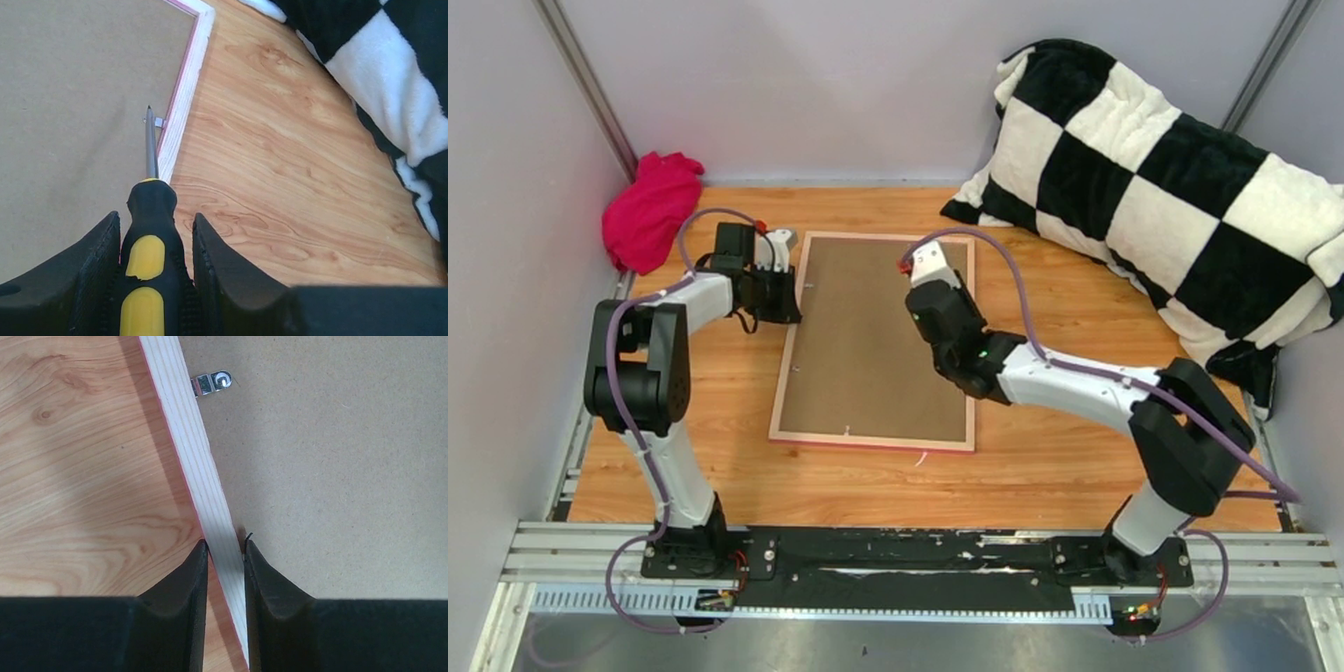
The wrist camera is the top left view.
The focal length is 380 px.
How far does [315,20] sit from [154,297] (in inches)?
13.21

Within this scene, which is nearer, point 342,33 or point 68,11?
point 68,11

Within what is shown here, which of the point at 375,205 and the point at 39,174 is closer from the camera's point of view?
the point at 39,174

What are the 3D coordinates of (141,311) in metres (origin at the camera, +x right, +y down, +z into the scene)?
(-0.022, 0.037, 0.095)

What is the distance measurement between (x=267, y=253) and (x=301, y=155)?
10.6cm

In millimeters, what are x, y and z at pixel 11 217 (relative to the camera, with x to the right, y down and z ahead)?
(-135, 32, 223)

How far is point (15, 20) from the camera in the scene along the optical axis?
0.253m

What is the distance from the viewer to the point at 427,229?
459 mm

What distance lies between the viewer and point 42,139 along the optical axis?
0.802 ft

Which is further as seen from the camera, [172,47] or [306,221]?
[306,221]

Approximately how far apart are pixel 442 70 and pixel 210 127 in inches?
7.43

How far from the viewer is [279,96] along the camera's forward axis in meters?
0.388

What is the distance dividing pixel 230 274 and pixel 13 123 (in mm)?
213

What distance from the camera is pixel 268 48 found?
396 mm

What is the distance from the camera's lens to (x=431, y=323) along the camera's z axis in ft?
0.114

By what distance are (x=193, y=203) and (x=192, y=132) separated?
0.062 m

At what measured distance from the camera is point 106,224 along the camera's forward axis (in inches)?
5.07

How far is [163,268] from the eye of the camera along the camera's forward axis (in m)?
0.108

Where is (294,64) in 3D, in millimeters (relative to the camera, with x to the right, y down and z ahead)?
(73, -108, 411)

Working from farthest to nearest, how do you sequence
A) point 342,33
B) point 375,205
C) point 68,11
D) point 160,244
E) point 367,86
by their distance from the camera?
1. point 375,205
2. point 367,86
3. point 342,33
4. point 68,11
5. point 160,244

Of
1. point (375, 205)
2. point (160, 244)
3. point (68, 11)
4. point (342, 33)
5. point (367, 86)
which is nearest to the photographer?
point (160, 244)

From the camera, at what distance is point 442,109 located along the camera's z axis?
34.3 centimetres

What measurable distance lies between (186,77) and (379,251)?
0.880 ft
